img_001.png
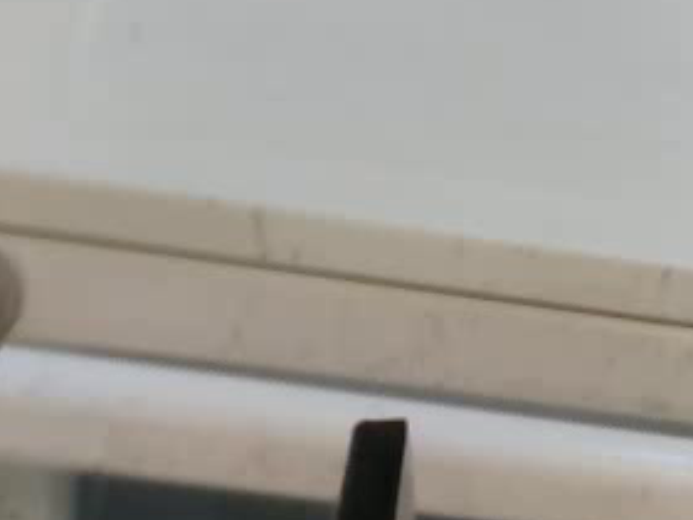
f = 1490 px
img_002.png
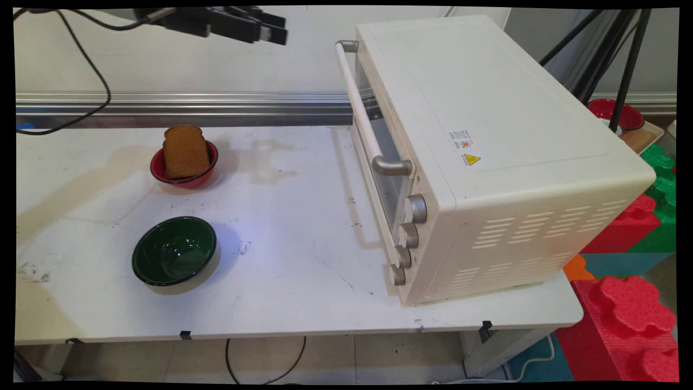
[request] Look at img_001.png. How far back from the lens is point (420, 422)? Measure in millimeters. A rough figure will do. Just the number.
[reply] 333
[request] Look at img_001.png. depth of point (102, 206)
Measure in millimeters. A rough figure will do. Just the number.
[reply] 358
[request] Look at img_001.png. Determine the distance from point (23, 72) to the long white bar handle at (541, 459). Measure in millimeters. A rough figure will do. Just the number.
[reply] 169
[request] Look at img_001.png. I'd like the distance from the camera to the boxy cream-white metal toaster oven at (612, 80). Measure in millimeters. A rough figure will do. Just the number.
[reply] 438
